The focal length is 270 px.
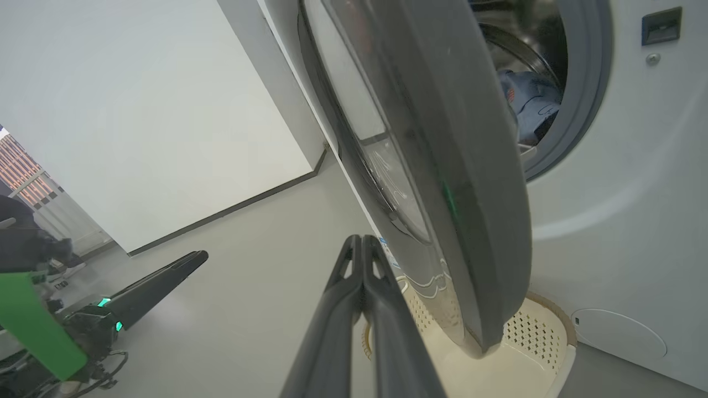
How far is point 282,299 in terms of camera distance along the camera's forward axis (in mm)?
846

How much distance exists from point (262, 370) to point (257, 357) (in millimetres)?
48

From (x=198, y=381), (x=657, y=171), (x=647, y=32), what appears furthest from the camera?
(x=198, y=381)

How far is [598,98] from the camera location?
0.744 ft

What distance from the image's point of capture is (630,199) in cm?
24.1

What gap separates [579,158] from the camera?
0.267 m

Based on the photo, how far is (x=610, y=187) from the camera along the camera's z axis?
0.253 metres

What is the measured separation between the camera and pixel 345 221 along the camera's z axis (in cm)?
106.6

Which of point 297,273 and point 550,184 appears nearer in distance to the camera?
point 550,184

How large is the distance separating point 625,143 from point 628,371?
348 millimetres

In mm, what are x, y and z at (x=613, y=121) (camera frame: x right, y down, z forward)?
(226, -67, 228)

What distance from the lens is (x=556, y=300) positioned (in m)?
0.385

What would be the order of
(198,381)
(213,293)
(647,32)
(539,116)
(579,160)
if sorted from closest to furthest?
1. (647,32)
2. (579,160)
3. (539,116)
4. (198,381)
5. (213,293)

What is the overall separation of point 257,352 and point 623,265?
76.2cm

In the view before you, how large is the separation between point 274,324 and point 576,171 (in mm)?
773

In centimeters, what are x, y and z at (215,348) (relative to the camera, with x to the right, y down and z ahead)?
(-41.1, 44.6, 78.9)

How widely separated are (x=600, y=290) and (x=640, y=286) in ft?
0.146

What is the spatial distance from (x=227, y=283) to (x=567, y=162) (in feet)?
3.840

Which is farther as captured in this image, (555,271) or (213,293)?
(213,293)

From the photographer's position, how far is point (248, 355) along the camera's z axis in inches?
27.82

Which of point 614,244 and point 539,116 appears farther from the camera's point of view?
point 539,116

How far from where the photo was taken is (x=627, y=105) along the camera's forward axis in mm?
214

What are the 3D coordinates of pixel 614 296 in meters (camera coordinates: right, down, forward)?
(0.312, 0.118, 0.313)
